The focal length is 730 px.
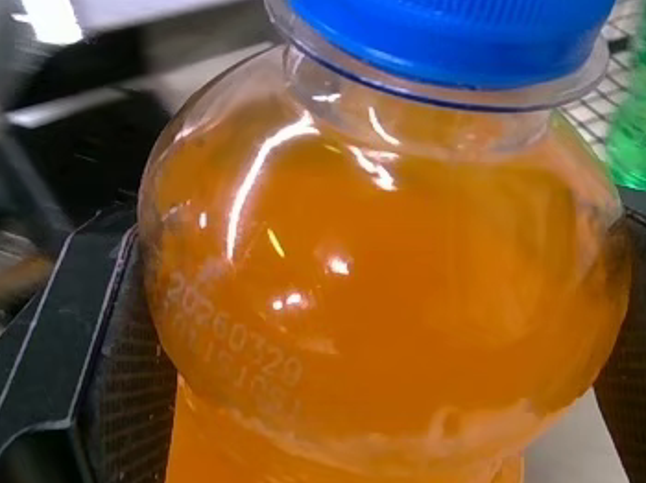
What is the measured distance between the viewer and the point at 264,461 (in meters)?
0.082

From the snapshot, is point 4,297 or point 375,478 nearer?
point 375,478

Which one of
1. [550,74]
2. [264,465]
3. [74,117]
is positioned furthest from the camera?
[74,117]

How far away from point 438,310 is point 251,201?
20mm

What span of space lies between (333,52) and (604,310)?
0.126 ft

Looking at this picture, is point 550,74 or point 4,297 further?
point 4,297

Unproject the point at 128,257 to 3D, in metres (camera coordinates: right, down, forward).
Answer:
(-0.020, 0.002, 0.075)

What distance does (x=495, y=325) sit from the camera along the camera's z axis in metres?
0.069

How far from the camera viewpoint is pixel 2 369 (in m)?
0.064

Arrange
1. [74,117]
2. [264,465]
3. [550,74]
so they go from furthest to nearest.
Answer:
[74,117], [264,465], [550,74]

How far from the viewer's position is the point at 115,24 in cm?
9.6

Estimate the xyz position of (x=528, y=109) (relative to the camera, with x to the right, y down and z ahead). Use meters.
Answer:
(0.018, -0.011, 0.063)

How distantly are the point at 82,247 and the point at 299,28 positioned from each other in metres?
0.033

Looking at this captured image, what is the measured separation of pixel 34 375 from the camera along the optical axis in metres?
0.063

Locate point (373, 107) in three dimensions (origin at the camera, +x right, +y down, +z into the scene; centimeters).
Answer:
(0.4, -1.2, 6.4)

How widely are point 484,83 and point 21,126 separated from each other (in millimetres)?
94

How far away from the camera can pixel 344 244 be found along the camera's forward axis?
0.220ft

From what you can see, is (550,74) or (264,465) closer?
(550,74)

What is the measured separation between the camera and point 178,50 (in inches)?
4.43

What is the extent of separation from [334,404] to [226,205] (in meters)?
0.022

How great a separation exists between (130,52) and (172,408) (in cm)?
5.3

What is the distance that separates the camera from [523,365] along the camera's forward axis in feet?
0.233

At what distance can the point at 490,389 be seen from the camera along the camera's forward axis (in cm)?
7.1
